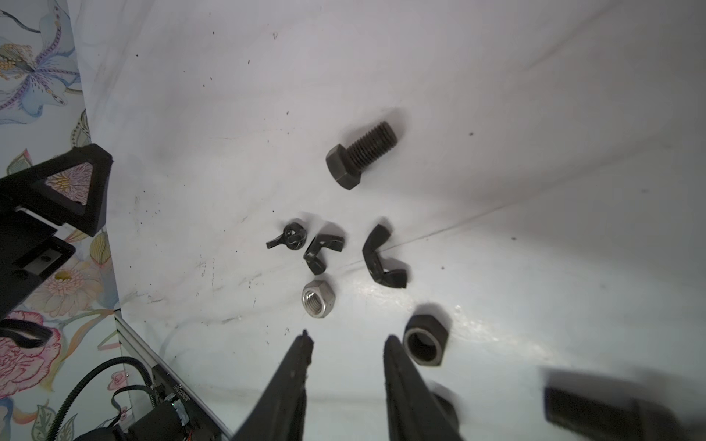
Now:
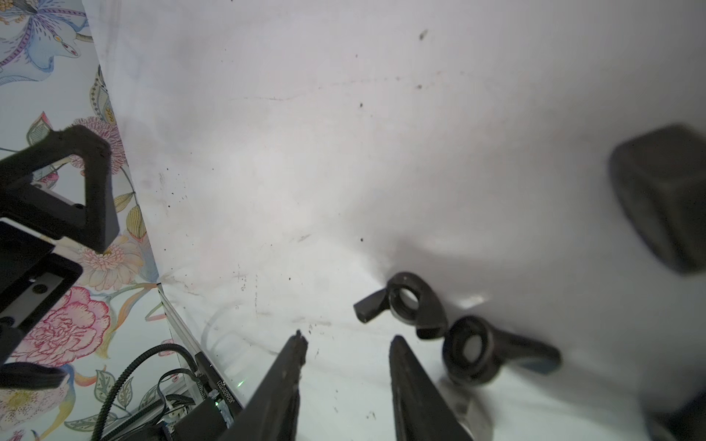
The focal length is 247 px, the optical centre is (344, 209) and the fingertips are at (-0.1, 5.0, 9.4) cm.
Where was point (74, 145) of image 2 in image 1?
[88, 155]
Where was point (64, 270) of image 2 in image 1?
[61, 248]
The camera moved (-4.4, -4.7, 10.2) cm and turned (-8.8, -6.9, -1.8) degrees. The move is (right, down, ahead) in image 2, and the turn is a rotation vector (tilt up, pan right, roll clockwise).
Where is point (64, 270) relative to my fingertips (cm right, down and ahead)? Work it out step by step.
Match in image 1: (61, 248)
Lens distortion: small
Without the rotation = (61, 248) rotated by (8.8, 6.9, 1.8) degrees = (123, 200)
Disparity in y = 200 − 270 = -70 px
Pixels from centre = 200 − 209 = -9 px
Depth = (focal length × move down − pixels from centre × move ahead) ÷ disparity = (247 × (-4.7) − (-9) × 10.2) ÷ (-70) = (-1160.9 − (-91.8)) ÷ (-70) = -1069.1 ÷ (-70) = 15.3 cm
Right of the camera ≈ -17.4 cm
Down from the camera ≈ 3.6 cm
From the fingertips = (right, down, depth) − fingertips = (-17.4, 3.6, 15.3) − (-0.1, 5.0, 9.4) = (-17.3, -1.4, 5.9) cm
Between the fingers? no
